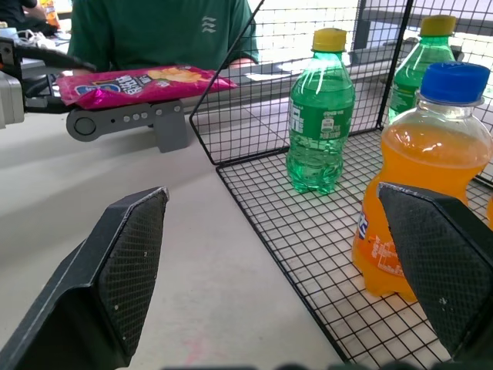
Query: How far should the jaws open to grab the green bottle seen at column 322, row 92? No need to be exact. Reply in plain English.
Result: About 6cm across.
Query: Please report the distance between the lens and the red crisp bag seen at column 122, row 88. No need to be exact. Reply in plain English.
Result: 39cm.
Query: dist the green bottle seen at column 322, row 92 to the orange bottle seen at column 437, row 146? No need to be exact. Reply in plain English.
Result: It comes to 14cm.
